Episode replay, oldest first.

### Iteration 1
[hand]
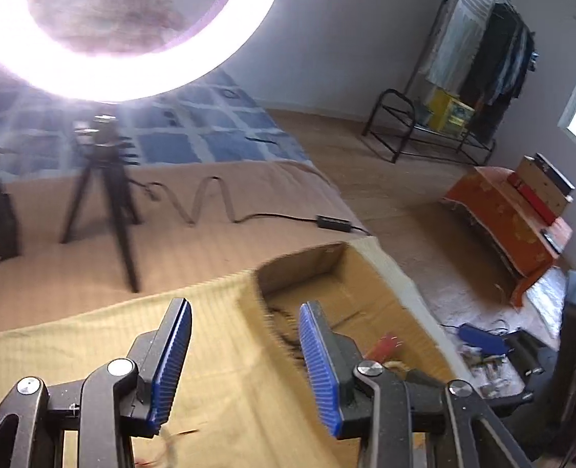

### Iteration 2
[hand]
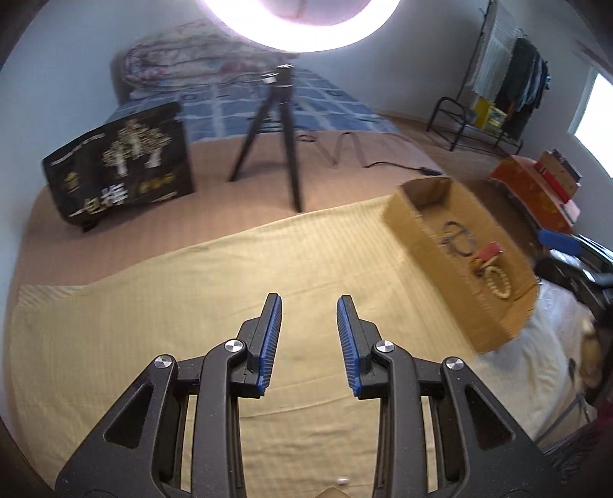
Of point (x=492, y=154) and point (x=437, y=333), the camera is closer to point (x=437, y=333).
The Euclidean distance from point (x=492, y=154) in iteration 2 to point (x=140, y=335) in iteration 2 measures 297 centimetres.
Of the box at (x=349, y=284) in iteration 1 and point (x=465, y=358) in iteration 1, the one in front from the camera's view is the box at (x=349, y=284) in iteration 1.
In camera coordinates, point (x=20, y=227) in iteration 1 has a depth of 33 centimetres.
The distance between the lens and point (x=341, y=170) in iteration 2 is 43 centimetres.
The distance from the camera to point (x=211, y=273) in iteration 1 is 40 centimetres.
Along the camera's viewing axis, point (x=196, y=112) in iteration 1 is 76 centimetres out.
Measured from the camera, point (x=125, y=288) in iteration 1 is 34 centimetres away.
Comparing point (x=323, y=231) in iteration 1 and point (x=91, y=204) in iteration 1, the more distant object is point (x=323, y=231) in iteration 1.
